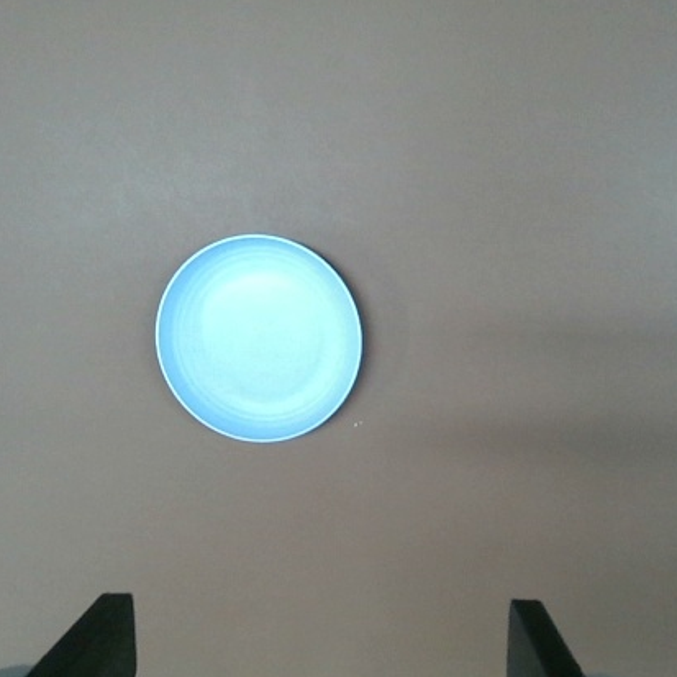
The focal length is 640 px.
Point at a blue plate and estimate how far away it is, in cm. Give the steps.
Position in the image: (259, 338)
Edge pixels: (156, 338), (363, 338)
Apparent size = 363 − 156 = 207 px
Actual size ≈ 20.1 cm
Distance = focal length × actual size / apparent size = 640 × 20.1 / 207 = 62.1 cm
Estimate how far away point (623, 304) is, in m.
0.601
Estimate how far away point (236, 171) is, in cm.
59.9
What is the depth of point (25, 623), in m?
0.722
